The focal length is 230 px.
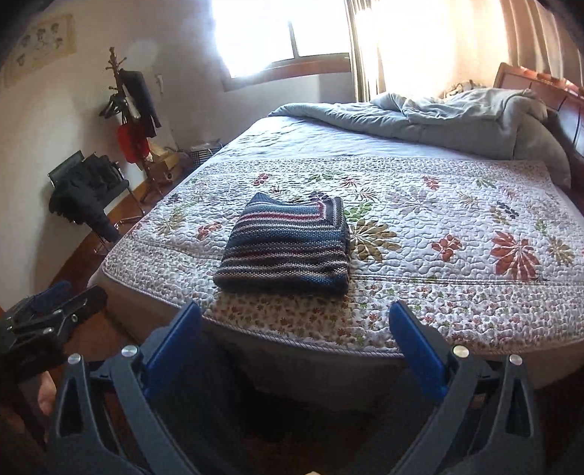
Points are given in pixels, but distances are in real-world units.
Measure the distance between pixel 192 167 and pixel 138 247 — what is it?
5.967 feet

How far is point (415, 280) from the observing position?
0.359m

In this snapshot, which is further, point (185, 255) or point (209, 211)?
point (209, 211)

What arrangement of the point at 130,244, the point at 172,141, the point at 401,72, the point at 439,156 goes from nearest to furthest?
the point at 130,244 < the point at 439,156 < the point at 401,72 < the point at 172,141

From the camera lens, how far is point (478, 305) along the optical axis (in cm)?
28.2

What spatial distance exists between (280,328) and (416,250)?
299mm

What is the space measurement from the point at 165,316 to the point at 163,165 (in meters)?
2.005

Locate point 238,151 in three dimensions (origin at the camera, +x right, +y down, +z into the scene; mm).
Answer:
(-280, -450, 1118)

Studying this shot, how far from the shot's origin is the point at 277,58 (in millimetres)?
1636

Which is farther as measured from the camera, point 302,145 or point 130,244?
point 302,145

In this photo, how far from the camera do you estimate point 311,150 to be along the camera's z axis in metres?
0.967

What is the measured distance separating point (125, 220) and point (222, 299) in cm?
191.3

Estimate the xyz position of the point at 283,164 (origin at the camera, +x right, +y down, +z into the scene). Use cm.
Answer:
(-3.6, -29.2, 88.0)

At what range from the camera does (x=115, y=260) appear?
0.544 meters

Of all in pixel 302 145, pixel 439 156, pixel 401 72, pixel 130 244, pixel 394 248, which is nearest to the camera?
pixel 394 248

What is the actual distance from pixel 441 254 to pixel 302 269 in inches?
11.15

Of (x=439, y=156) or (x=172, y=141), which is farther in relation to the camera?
(x=172, y=141)

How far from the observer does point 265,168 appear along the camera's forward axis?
2.854 ft

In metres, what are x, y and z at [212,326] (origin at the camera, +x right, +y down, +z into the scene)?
(-0.142, 0.157, 0.368)

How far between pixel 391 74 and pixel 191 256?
6.309 feet

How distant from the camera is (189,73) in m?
1.751

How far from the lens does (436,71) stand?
1261 millimetres

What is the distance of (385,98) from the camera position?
1103 mm
